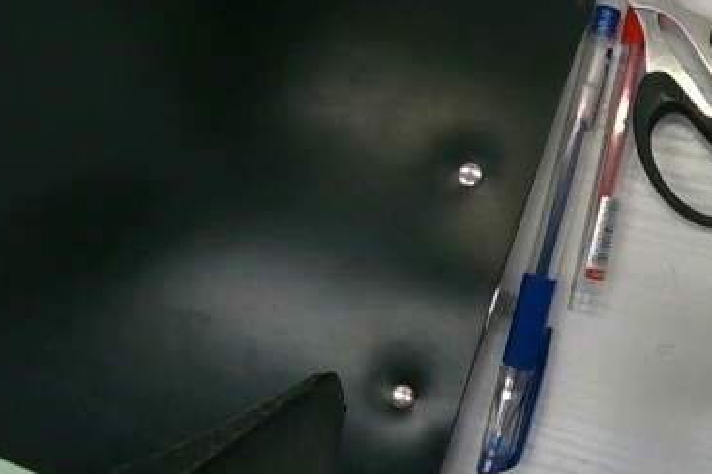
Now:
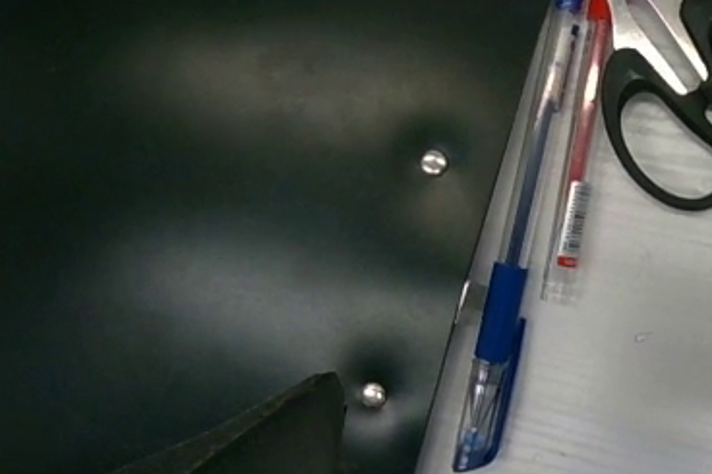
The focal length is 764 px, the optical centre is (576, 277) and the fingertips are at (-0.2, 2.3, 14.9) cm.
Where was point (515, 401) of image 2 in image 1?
[540, 408]
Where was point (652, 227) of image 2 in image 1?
[678, 243]
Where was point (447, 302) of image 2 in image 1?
[478, 309]
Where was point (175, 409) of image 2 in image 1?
[208, 406]
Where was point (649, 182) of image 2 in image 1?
[676, 200]
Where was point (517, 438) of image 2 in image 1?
[540, 444]
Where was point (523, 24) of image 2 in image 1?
[559, 46]
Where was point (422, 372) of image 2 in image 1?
[451, 376]
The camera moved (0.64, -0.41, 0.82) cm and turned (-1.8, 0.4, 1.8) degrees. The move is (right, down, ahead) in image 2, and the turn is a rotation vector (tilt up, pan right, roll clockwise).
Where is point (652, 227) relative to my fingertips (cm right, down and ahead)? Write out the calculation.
In image 1: (678, 243)
Lens distortion: small
With the camera's turn undone = (678, 243) rotated by (1.8, -0.4, -1.8) degrees = (671, 216)
Disparity in x = 671 - 652 = 19 px
Pixels from centre = 671 - 576 = 95 px
Depth = (focal length * move right - pixels from centre * move ahead) / disparity = (764 * 0.64 - 95 * 0.82) / 19 = (488.96 - 77.9) / 19 = 411.06 / 19 = 21.6 cm
Right of the camera = (x - centre x) * depth / focal length = (652 - 576) * 21.6 / 764 = 2.1 cm
Down from the camera = (y - centre y) * depth / focal length = (227 - 277) * 21.6 / 764 = -1.4 cm
From the fingertips = (right, down, depth) - fingertips = (2.1, -1.4, 21.6) - (-0.2, 2.3, 14.9) = (2.3, -3.7, 6.7) cm
If I closed now, would that point be between the fingertips? no
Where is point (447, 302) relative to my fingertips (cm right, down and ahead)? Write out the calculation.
In image 1: (478, 309)
Lens distortion: small
With the camera's turn undone = (478, 309) rotated by (1.8, -0.4, -1.8) degrees = (473, 288)
Disparity in x = 473 - 447 = 26 px
Pixels from centre = 473 - 576 = -103 px
Depth = (focal length * move right - pixels from centre * move ahead) / disparity = (764 * 0.64 - (-103) * 0.82) / 26 = (488.96 - (-84.46)) / 26 = 573.42 / 26 = 22.1 cm
Right of the camera = (x - centre x) * depth / focal length = (447 - 576) * 22.1 / 764 = -3.7 cm
Down from the camera = (y - centre y) * depth / focal length = (302 - 277) * 22.1 / 764 = 0.7 cm
From the fingertips = (right, down, depth) - fingertips = (-3.7, 0.7, 22.1) - (-0.2, 2.3, 14.9) = (-3.5, -1.6, 7.2) cm
If I closed now, would that point be between the fingertips? no
